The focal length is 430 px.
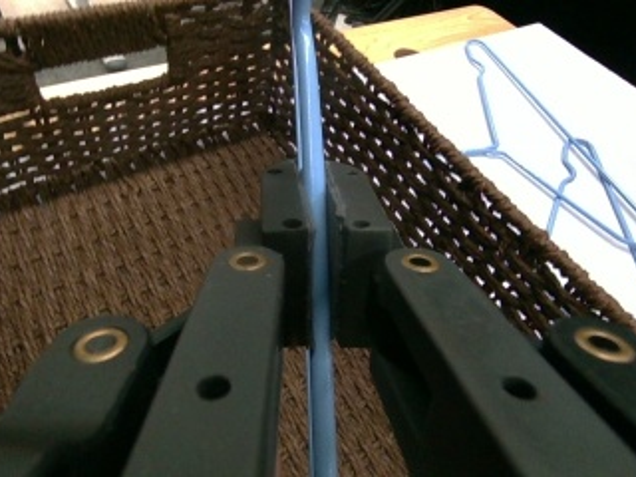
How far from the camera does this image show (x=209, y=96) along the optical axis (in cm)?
32.3

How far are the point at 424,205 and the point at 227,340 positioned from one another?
214mm

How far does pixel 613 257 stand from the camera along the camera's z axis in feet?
1.297

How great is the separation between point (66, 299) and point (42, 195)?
86mm

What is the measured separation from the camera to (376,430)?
9.80 inches

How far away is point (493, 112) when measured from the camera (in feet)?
1.618

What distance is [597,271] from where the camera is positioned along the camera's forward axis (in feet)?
1.247

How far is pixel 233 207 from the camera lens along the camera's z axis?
31.9cm

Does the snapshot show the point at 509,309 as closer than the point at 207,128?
Yes

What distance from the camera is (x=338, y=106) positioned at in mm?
289

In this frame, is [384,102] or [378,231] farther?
[384,102]

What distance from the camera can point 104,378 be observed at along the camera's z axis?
55 millimetres

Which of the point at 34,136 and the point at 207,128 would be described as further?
the point at 207,128

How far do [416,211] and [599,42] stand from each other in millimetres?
893

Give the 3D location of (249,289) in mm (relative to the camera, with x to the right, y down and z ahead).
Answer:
(-12, 8, 72)

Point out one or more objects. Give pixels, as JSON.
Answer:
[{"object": "blue wire", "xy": [315, 211]}]

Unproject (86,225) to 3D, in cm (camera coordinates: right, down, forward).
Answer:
(-15.6, -0.9, 27.9)

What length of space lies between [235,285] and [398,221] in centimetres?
21.8
